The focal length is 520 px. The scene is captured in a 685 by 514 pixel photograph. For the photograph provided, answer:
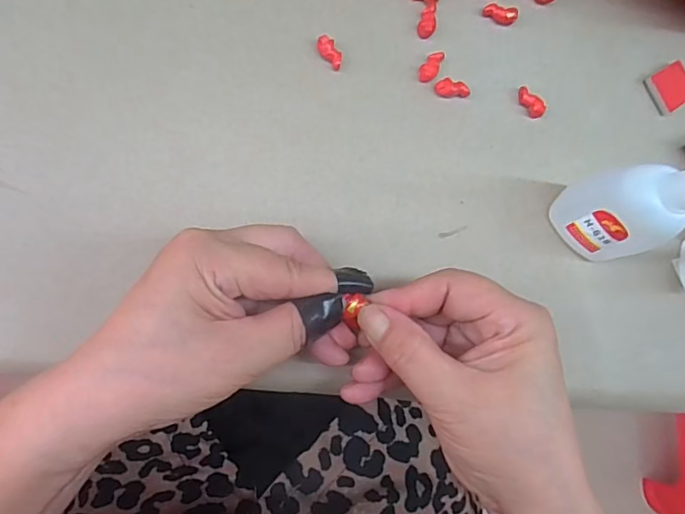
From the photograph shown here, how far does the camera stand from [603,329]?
0.948ft

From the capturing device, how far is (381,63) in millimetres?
278

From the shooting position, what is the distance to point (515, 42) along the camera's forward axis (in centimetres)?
29.6

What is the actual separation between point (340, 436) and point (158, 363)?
19.6 cm

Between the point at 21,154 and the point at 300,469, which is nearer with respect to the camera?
the point at 21,154

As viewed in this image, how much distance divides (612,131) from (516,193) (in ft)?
0.238

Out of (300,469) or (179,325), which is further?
(300,469)

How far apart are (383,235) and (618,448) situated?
3.979 feet

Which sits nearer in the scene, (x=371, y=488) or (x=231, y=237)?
(x=231, y=237)

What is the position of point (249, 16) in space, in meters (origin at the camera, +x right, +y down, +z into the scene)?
(-0.048, -0.125, 0.268)

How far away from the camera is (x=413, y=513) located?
1.152 ft

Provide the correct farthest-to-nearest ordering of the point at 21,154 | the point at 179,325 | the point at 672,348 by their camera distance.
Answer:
the point at 672,348 → the point at 21,154 → the point at 179,325

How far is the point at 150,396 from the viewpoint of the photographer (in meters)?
0.187

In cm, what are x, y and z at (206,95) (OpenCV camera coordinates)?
(-6.9, -8.2, 26.0)

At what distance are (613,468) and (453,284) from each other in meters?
1.248

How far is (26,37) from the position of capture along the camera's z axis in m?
0.246

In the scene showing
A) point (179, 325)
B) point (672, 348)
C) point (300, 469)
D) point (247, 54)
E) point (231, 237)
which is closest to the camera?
point (179, 325)

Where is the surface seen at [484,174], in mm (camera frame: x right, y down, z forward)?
(76, -45, 285)

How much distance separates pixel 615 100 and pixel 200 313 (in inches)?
10.39

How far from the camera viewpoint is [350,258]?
0.867ft

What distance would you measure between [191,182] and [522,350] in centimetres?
17.0

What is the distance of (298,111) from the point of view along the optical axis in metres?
0.268

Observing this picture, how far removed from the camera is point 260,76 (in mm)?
265
